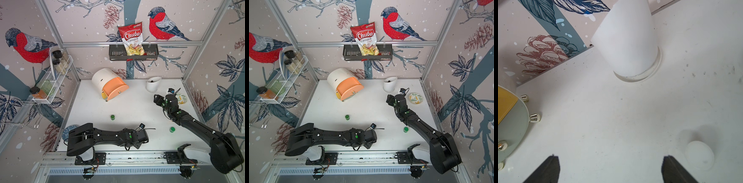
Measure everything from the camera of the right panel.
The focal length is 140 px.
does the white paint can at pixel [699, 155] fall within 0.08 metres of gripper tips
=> Nope
